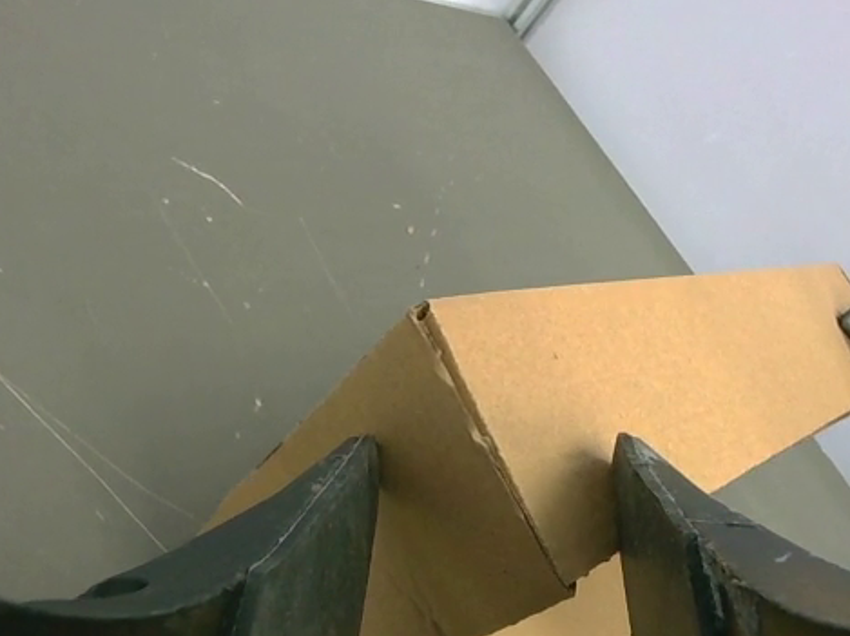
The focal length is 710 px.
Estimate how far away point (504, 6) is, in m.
0.792
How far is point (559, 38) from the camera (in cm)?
78.7
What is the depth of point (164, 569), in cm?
8.1
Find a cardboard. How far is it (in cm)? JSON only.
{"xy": [499, 397], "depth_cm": 13.5}
